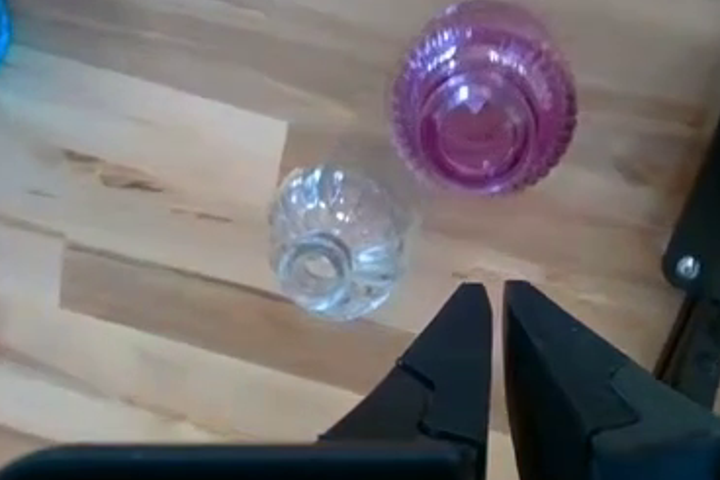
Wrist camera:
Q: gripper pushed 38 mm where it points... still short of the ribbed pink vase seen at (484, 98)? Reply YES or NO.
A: YES
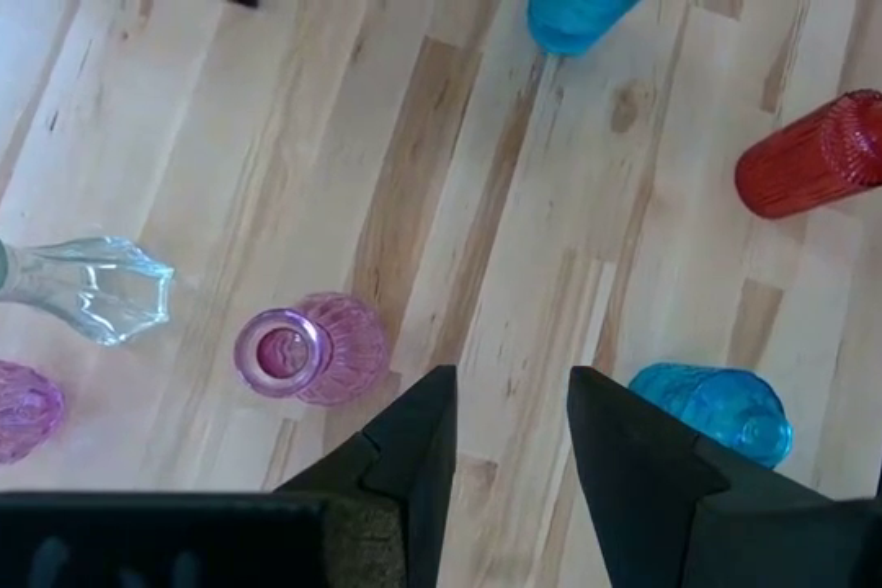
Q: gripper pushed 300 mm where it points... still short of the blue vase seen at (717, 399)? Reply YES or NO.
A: NO
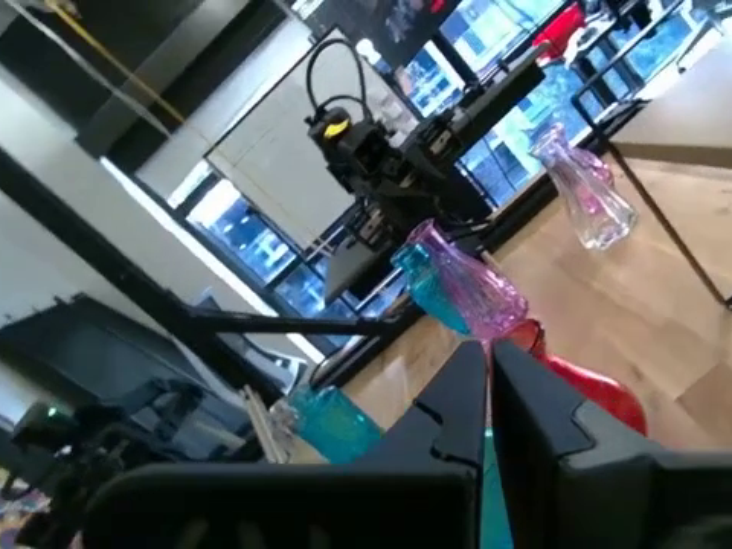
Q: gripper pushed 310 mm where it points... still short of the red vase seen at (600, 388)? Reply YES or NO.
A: NO
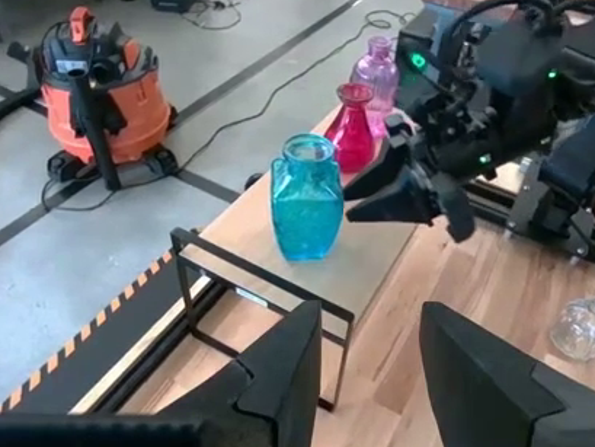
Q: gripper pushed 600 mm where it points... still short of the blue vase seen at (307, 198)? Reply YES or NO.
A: NO
